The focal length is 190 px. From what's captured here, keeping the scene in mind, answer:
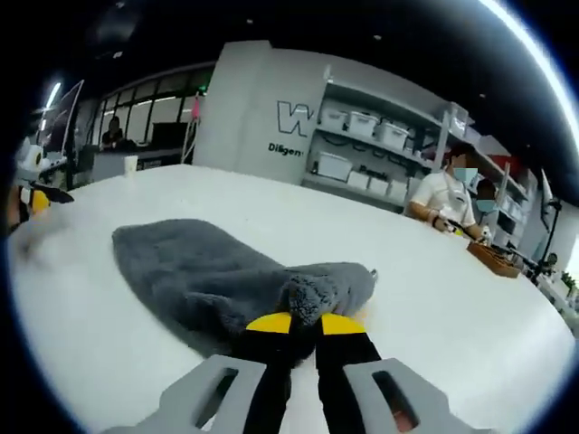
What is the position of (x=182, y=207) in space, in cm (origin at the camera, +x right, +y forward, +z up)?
(-28.9, 40.9, 4.3)

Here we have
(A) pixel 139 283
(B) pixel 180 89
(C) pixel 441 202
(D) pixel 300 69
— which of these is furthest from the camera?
(B) pixel 180 89

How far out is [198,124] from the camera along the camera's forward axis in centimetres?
221.1

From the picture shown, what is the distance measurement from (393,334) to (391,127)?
2.10m

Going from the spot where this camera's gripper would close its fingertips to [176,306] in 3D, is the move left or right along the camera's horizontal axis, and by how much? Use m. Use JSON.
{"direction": "left", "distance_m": 0.124}

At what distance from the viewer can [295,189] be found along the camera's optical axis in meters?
0.89

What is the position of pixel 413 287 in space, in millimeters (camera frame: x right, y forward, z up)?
(223, 311, -123)

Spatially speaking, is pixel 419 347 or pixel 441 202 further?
pixel 441 202

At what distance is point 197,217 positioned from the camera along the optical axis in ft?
1.26

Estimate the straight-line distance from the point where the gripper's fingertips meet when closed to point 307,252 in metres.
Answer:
0.23

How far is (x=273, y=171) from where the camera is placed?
8.536 feet

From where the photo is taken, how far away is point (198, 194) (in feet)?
1.71

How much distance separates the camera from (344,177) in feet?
7.23

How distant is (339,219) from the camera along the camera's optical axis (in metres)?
0.61

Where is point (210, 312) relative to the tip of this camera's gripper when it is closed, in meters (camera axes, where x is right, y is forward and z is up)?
(-0.083, 0.003, -0.015)

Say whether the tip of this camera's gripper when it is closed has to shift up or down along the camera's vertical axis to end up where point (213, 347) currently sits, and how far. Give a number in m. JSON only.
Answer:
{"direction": "down", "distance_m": 0.056}

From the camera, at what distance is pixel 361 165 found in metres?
2.48

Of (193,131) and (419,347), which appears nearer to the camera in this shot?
(419,347)

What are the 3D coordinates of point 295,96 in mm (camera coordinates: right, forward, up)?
(-54, 2224, 1788)

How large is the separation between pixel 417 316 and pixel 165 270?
35.7cm

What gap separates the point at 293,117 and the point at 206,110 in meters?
1.30

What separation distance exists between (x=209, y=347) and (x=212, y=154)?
2.83m

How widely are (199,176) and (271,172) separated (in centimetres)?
194.1

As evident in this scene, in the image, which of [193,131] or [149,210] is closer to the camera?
[149,210]

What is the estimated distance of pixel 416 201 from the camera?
1092 mm

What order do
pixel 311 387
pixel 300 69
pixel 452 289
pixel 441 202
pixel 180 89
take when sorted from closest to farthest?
pixel 311 387 → pixel 452 289 → pixel 441 202 → pixel 300 69 → pixel 180 89

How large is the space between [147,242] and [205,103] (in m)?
2.90
